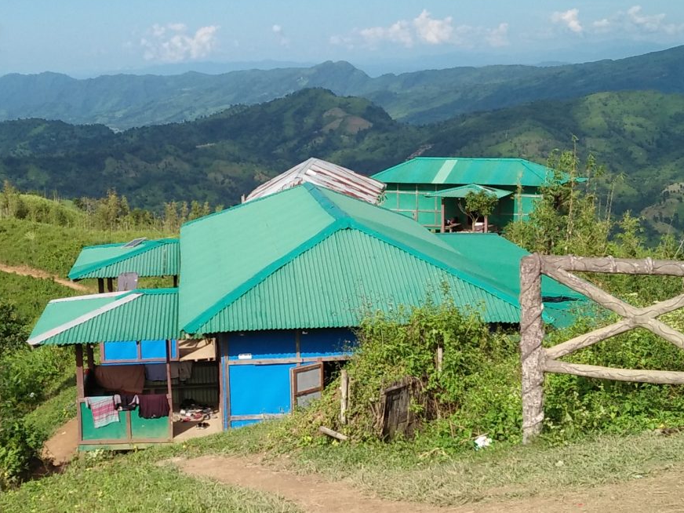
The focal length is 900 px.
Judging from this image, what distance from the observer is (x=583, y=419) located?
899 centimetres

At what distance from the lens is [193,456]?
11.2 metres

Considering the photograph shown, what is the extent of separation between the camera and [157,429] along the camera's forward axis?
1560 cm

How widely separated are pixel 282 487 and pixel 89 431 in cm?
772

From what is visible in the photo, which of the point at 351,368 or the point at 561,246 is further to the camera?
the point at 561,246

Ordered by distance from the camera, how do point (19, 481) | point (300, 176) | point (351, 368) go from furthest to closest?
point (300, 176)
point (19, 481)
point (351, 368)

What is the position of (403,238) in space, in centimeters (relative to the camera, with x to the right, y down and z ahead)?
(112, -33, 1699)

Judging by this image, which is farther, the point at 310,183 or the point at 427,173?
the point at 427,173

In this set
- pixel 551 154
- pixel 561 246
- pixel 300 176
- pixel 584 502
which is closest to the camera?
pixel 584 502

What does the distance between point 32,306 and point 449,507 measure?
90.3 feet

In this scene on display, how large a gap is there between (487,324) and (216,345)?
460cm

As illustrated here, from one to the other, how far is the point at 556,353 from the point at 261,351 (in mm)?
7303

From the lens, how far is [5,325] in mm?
25097

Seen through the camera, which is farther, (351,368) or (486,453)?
(351,368)

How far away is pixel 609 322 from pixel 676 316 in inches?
36.6

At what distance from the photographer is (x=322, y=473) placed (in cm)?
901

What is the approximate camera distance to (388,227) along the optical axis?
18521mm

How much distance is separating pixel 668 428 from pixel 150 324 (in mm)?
9130

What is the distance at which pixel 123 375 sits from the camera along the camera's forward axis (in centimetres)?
1864

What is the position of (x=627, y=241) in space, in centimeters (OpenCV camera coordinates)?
(468, -25, 1533)

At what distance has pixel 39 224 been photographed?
42.4 meters

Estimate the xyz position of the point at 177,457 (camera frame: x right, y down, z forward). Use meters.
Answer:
(-2.12, 2.58, 11.39)

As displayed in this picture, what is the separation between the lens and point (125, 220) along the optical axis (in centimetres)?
4712
